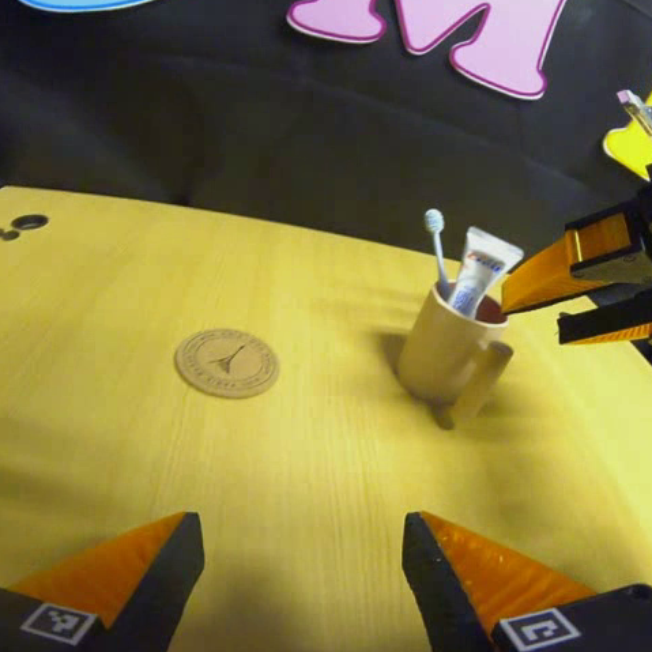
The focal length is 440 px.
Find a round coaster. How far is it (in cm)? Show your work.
Position in the image: (225, 362)
Endpoints: (176, 364), (276, 364)
Size in pixels = 276 - 176 = 100 px
True size ≈ 8.5 cm
Distance from the camera = focal length * true size / size in pixels = 440 * 8.5 / 100 = 37.4 cm
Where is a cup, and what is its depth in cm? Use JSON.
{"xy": [455, 355], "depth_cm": 35.8}
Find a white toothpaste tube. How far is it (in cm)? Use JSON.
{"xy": [492, 256], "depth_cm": 32.4}
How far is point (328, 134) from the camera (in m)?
0.527
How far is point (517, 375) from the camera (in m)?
0.461
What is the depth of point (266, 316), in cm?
43.2
